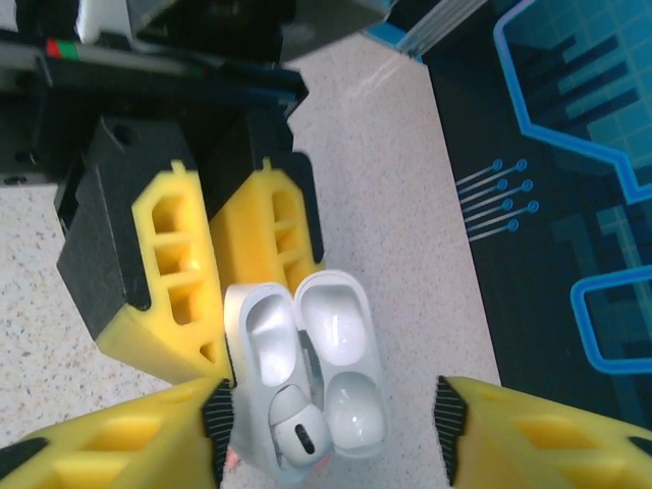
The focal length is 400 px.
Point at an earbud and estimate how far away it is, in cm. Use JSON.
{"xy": [300, 427], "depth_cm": 10.9}
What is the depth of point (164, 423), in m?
0.068
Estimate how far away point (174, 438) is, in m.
0.066
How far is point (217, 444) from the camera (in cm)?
9.0
